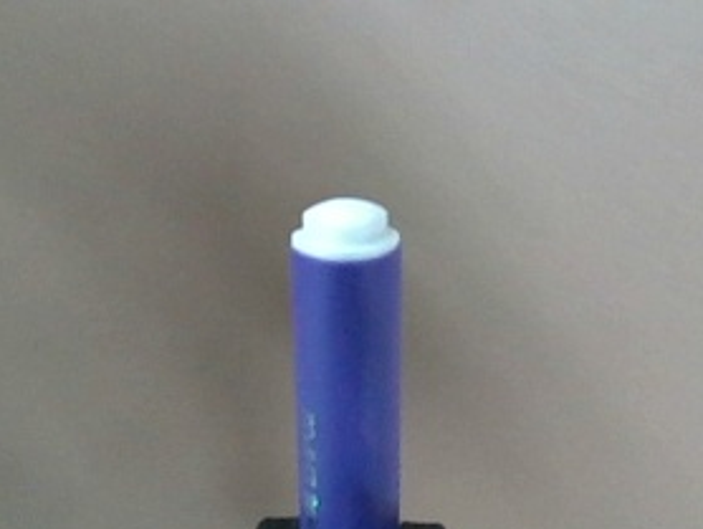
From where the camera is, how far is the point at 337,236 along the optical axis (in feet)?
0.451

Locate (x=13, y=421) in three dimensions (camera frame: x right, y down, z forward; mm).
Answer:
(-103, 47, 308)

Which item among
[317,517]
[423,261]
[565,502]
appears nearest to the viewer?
[317,517]

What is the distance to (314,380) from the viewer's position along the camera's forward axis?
0.141m

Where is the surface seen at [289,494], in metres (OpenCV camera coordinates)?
(-0.019, 0.071, 0.312)

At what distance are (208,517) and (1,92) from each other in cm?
14.3

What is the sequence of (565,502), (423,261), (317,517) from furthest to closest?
(565,502), (423,261), (317,517)

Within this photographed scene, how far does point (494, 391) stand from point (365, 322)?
170 millimetres

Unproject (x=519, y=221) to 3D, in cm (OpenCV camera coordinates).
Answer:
(4.9, -1.3, 28.4)

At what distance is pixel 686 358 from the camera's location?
29.4 cm

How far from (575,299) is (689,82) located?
0.071 metres

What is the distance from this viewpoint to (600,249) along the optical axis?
28.5cm

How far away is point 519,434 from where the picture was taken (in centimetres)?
30.3

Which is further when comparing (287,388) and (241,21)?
(287,388)

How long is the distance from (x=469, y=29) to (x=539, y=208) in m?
0.056

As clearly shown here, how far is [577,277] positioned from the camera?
0.288 m

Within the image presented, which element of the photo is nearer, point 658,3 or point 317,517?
point 317,517

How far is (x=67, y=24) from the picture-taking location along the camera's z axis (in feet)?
0.895

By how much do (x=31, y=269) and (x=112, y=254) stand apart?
0.024 metres

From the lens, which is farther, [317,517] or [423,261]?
[423,261]

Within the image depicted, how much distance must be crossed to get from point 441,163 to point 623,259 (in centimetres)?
6.1

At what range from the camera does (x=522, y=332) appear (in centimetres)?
29.4

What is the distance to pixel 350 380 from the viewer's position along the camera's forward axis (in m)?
0.139
